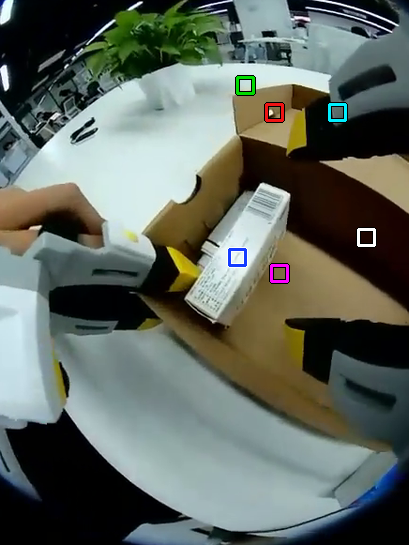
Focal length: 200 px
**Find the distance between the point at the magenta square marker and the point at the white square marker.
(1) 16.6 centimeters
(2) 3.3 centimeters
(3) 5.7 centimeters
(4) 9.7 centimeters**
4

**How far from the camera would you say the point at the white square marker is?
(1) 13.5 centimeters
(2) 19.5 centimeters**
1

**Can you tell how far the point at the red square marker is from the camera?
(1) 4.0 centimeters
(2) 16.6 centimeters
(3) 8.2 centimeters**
2

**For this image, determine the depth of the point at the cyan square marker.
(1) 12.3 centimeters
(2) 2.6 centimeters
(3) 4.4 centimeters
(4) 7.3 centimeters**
3

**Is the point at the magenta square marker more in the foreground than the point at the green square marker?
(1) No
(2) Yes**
2

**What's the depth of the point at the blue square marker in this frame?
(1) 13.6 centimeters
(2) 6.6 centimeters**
1

